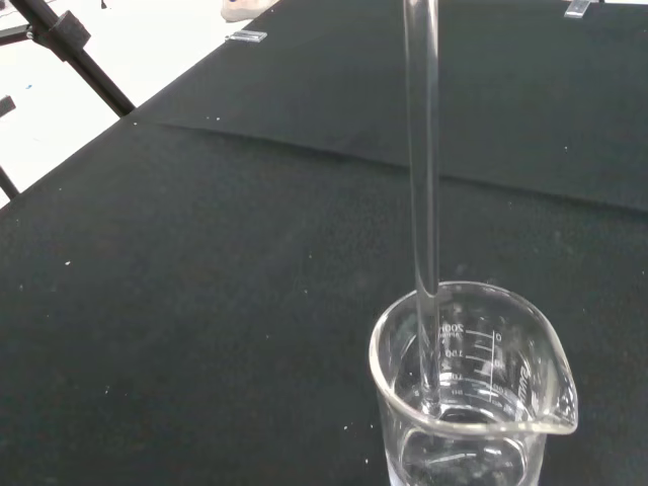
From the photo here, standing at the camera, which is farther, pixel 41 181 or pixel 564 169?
pixel 41 181

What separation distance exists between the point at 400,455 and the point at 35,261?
12.51 inches

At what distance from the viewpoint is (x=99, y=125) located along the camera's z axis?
6.968ft

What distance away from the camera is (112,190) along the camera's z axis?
1.641ft

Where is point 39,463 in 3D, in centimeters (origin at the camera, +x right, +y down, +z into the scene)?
(-14.8, 11.4, 32.3)

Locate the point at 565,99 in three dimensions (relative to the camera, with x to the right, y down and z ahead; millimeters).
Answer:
(197, -119, 516)

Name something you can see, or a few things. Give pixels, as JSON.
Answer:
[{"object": "beaker", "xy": [469, 397]}, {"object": "glass rod", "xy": [421, 192]}]

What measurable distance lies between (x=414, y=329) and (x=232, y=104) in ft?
1.286

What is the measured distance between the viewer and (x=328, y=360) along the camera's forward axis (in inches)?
13.69

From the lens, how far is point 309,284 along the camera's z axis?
1.295ft

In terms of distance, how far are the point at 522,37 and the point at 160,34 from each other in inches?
92.05

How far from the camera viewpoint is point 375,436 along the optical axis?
1.016 feet

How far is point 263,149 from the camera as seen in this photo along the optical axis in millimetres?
519

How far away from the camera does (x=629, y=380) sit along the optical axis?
315mm

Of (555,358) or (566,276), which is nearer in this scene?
(555,358)

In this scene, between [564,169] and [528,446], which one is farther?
[564,169]

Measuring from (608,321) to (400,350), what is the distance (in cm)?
15.9

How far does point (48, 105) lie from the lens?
228.3cm
